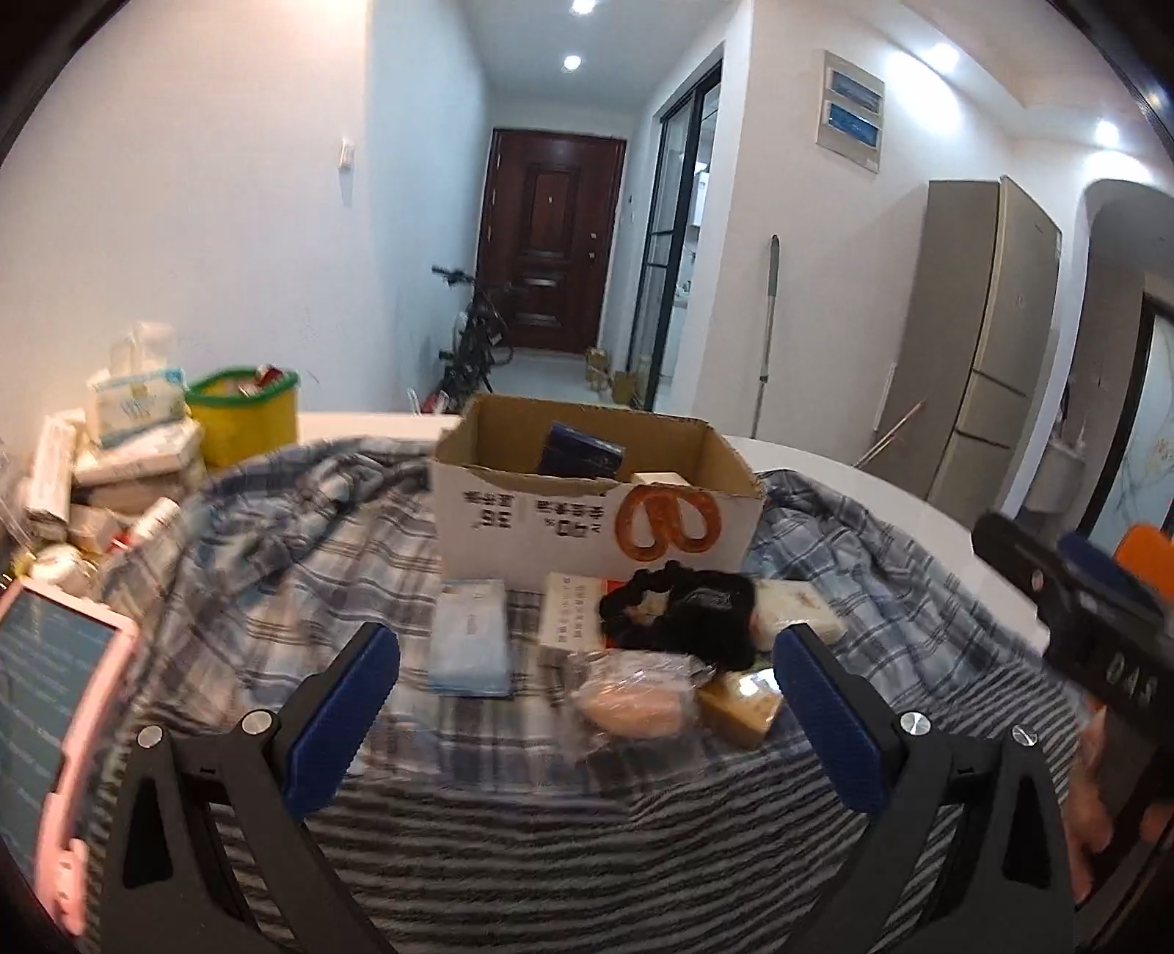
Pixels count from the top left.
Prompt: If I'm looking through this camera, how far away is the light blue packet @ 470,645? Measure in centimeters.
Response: ~22.5 cm

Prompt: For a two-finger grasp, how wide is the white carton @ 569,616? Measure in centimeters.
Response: ~3.3 cm

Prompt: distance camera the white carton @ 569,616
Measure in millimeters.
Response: ~255 mm

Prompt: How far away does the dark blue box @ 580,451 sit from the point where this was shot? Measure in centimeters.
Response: ~28.2 cm

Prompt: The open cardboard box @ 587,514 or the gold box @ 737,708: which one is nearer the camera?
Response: the gold box

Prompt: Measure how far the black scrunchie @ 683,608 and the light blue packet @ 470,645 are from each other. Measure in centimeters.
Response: ~11.4 cm

